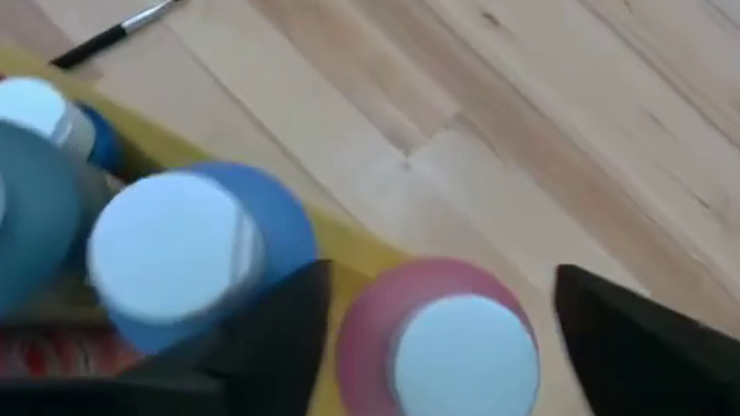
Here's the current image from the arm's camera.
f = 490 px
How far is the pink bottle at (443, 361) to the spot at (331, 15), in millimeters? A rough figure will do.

248

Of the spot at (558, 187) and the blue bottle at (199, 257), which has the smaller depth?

blue bottle at (199, 257)

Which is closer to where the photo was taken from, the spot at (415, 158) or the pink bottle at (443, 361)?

pink bottle at (443, 361)

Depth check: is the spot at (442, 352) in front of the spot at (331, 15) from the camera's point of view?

Yes

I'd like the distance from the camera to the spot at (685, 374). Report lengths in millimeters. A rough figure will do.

64

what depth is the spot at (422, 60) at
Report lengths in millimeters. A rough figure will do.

284

